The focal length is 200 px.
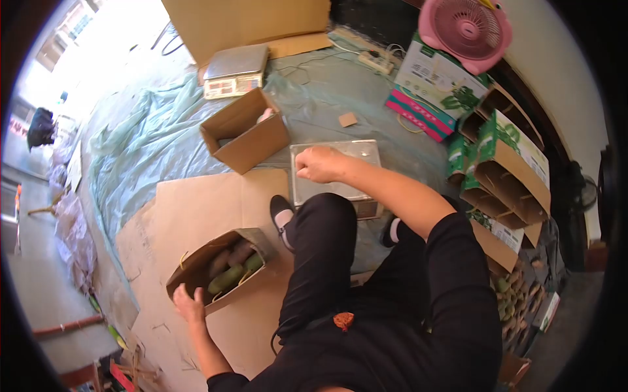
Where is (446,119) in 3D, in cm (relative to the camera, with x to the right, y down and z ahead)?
(63.1, -34.6, 70.8)

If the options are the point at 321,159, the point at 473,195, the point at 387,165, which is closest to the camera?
the point at 321,159

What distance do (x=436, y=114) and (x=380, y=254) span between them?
2.204 feet

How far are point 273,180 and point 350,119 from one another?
0.43m

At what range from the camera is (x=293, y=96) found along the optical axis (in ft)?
2.90

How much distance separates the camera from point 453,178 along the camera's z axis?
28.78 inches

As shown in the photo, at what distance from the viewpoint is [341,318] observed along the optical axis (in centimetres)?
29.4

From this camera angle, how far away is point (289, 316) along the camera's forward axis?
413 mm

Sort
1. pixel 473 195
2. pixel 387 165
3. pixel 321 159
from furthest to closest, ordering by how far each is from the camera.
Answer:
pixel 387 165 → pixel 473 195 → pixel 321 159

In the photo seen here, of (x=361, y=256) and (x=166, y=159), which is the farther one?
(x=166, y=159)

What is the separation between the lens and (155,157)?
34.54 inches

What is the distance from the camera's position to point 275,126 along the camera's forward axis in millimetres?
651

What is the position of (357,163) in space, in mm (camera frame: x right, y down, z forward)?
(79, -51, 315)

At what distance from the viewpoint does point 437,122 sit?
733 millimetres

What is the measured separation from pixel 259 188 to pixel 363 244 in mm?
487

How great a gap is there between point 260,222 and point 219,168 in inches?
12.64

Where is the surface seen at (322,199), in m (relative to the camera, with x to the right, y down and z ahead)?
(0.028, 0.010, 0.398)

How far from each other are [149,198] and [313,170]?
38.42 inches

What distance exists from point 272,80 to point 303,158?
72.6cm

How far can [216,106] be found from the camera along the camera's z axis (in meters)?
0.89

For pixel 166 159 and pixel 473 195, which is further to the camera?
pixel 166 159

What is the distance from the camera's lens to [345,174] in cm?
30.9
